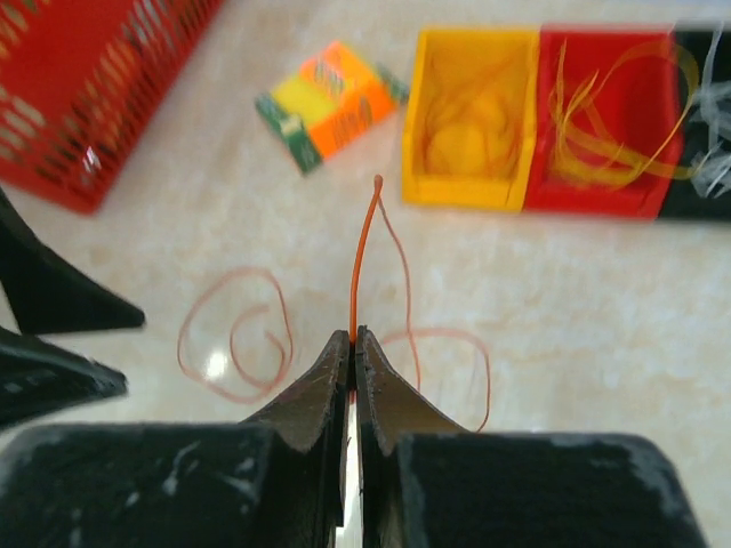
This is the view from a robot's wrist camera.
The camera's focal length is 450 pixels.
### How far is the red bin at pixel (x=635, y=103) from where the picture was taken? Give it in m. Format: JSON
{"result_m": 0.445}

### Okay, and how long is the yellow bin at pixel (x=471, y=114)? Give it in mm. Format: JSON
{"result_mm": 182}

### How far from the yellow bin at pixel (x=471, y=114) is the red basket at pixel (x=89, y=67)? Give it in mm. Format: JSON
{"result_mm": 414}

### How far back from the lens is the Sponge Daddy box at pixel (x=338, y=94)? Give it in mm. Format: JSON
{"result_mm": 468}

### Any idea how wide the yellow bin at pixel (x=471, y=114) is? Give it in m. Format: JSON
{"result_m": 0.120}

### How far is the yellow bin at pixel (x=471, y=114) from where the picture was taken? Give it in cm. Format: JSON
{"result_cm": 51.0}

